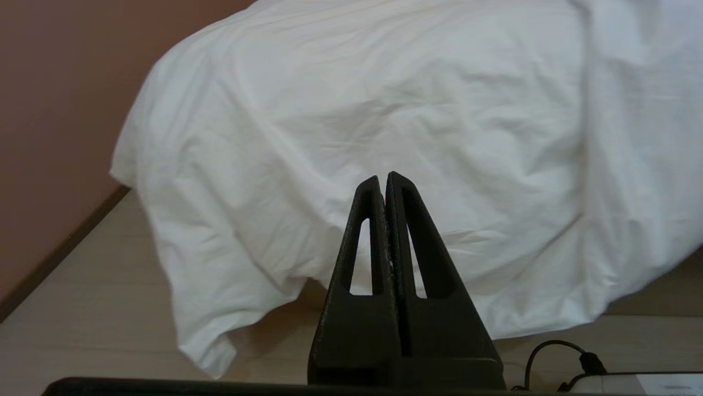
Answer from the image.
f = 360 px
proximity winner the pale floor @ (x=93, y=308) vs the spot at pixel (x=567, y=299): spot at pixel (x=567, y=299)
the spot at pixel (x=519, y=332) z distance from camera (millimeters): 445
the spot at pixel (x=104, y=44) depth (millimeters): 1315
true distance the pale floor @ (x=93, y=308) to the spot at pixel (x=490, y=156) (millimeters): 1082
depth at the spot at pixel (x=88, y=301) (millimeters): 986
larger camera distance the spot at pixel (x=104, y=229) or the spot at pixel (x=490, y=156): spot at pixel (x=104, y=229)
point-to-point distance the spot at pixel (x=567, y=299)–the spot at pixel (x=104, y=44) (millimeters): 1642
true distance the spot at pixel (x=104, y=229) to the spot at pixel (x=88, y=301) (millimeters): 319
